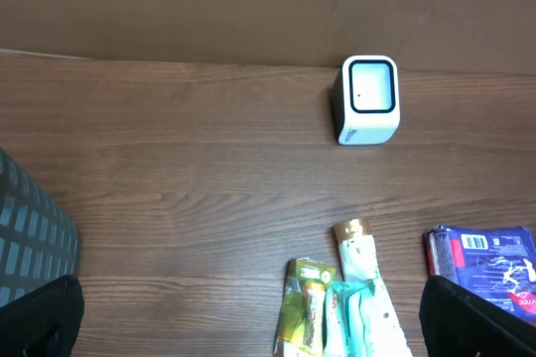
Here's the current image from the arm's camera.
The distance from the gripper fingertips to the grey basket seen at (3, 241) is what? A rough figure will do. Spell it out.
twenty-six centimetres

